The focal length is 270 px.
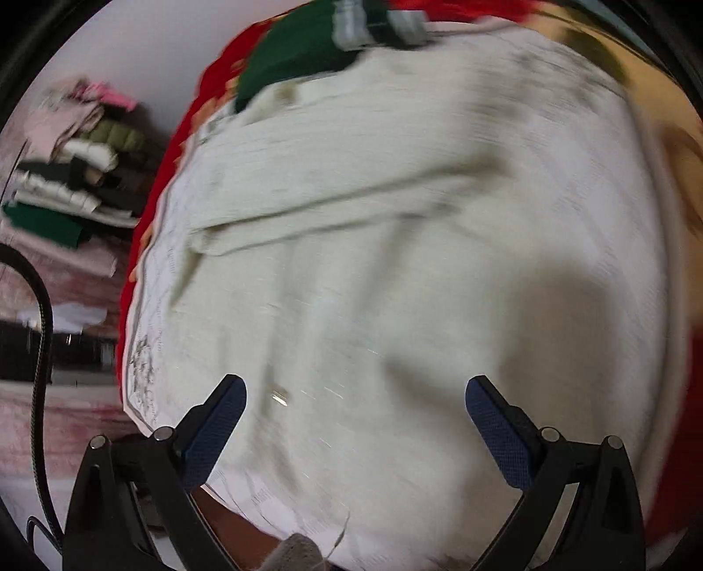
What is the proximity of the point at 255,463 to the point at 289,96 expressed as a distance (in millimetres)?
470

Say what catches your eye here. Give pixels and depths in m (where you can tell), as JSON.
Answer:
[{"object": "cream sweater", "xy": [395, 263], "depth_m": 0.206}, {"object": "plain pale wall", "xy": [145, 57]}]

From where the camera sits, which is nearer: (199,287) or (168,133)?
(199,287)

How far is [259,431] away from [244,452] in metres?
0.03

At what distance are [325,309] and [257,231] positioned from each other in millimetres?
136

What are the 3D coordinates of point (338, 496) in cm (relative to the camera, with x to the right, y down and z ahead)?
(-1.1, 15.6, 16.9)

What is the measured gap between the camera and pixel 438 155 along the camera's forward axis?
0.19 meters

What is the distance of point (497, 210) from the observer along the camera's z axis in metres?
0.17

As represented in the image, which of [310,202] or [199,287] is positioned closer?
[310,202]

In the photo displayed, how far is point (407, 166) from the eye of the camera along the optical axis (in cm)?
20.5

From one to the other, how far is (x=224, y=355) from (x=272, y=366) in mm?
79

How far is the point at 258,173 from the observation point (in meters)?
0.29

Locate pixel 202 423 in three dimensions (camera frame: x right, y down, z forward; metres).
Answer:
(-0.048, 0.040, 0.070)

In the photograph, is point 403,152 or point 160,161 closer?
point 403,152

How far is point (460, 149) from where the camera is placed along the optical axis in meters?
0.19

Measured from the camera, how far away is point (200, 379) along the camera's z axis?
29.3 cm

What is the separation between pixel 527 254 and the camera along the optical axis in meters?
0.15

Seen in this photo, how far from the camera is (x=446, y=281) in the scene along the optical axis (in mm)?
183
